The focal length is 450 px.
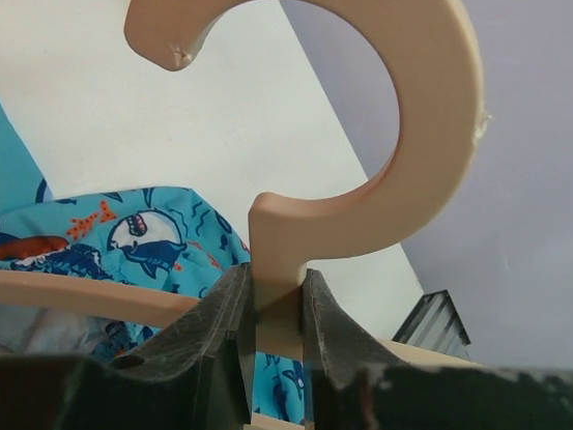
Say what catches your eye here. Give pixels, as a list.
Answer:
- wooden hanger (413,118)

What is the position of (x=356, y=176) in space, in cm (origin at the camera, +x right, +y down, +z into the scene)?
(9.4, -5.0, 59.7)

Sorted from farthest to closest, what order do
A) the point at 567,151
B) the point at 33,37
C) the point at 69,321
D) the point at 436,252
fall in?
1. the point at 436,252
2. the point at 567,151
3. the point at 33,37
4. the point at 69,321

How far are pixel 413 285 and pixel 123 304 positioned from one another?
0.52 m

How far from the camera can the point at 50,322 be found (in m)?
0.28

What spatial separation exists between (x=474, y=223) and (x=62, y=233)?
0.51 meters

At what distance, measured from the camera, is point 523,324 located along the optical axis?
62.6 centimetres

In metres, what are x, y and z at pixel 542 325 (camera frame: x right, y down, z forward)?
(0.356, 0.154, 0.610)

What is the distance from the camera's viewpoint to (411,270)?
62.7 cm

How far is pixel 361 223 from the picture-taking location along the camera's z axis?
0.11 meters

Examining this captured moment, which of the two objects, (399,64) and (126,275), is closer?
(399,64)

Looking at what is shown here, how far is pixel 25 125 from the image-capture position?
0.33 m

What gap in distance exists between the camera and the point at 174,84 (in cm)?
43.0

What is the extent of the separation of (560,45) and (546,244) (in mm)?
240

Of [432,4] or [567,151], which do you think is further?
[567,151]

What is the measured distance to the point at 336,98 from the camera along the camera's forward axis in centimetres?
63.1

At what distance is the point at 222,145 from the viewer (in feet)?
1.47

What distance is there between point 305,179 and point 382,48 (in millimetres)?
434
